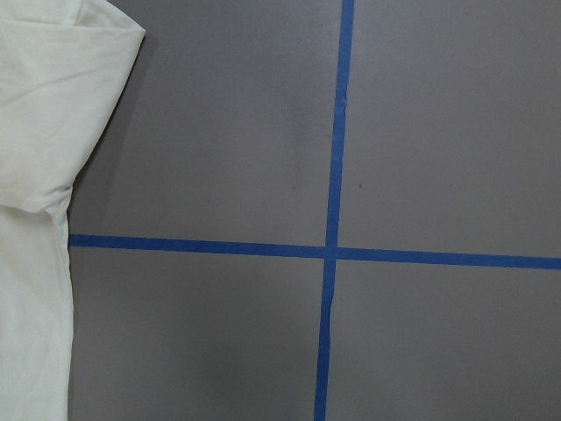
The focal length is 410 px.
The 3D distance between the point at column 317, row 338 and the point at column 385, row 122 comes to 0.188 meters.
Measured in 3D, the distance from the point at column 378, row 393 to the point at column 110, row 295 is 0.238 meters.
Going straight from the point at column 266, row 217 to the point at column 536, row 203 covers 0.226 meters.
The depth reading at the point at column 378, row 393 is 0.341 meters.
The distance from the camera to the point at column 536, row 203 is 0.338 meters.
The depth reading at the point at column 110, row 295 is 0.332 meters.
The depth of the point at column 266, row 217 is 0.333 meters.
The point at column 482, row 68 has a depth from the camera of 0.332 meters.
